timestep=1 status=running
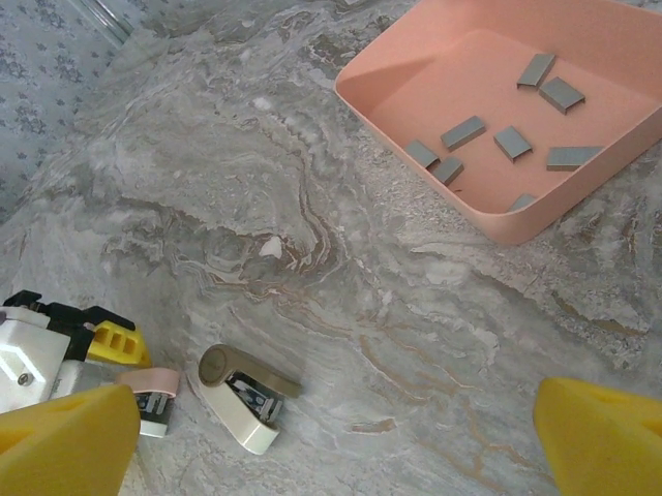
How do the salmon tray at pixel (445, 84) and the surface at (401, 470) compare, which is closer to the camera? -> surface at (401, 470)
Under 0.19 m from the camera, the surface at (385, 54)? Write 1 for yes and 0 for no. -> 0
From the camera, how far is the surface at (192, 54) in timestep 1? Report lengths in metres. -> 0.548
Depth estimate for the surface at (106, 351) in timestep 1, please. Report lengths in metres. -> 0.259
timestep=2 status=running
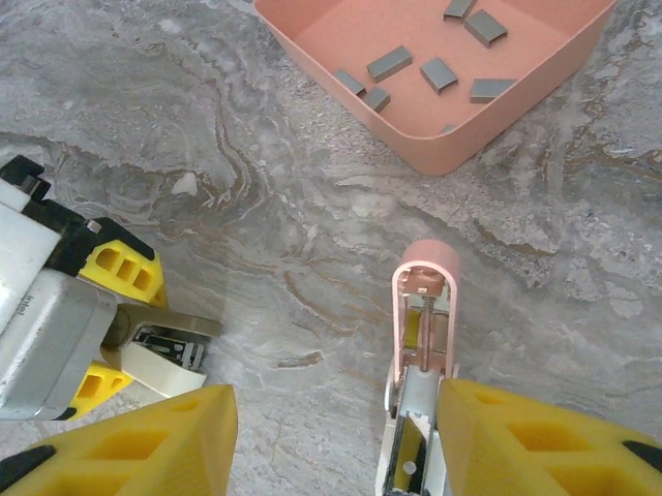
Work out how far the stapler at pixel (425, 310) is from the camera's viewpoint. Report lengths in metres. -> 0.148
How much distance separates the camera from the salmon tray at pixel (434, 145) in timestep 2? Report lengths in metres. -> 0.184
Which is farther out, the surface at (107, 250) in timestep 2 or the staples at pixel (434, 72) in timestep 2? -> staples at pixel (434, 72) in timestep 2
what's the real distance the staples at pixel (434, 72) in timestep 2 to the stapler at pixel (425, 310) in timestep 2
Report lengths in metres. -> 0.160
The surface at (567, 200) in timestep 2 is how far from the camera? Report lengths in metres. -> 0.195
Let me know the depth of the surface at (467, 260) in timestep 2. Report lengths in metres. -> 0.198
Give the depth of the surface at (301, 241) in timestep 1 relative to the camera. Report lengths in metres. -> 0.294
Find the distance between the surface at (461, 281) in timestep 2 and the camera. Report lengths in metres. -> 0.195
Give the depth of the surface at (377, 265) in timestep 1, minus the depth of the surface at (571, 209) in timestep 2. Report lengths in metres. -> 0.062
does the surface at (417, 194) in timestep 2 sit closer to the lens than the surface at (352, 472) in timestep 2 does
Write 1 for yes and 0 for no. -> 0
